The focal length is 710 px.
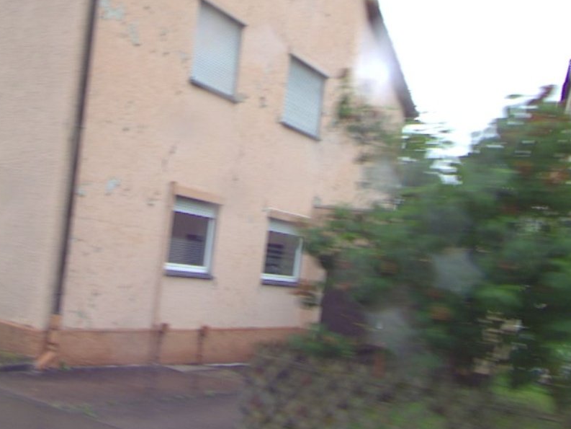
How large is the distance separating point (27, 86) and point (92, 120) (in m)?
0.97

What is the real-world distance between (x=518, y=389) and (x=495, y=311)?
1.46 meters

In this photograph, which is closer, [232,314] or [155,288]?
[155,288]

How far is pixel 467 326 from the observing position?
5648 mm

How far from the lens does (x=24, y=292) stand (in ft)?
27.6

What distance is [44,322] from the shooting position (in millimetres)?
8237

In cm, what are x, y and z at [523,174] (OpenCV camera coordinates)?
(164, -26, 540)

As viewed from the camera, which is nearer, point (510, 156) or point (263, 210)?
point (510, 156)

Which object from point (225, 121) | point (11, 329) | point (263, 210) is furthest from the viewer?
point (263, 210)

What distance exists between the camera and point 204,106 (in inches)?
424

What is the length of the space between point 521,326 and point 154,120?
570cm

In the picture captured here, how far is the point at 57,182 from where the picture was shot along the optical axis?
27.4 feet

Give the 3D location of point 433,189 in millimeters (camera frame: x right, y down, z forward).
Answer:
(1046, -161, 5442)

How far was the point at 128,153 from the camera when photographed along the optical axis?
9.33m

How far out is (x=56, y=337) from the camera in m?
8.23

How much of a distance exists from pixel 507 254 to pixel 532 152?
752mm

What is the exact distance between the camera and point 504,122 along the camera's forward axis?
6.19 meters

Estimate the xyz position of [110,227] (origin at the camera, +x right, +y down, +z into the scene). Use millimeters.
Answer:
(-2306, 154, 9141)

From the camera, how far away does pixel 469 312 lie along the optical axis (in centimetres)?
547

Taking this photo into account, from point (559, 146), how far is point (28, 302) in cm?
600

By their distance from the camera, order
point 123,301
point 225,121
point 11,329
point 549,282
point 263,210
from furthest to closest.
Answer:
point 263,210 → point 225,121 → point 123,301 → point 11,329 → point 549,282

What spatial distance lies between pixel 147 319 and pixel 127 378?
3.20 feet
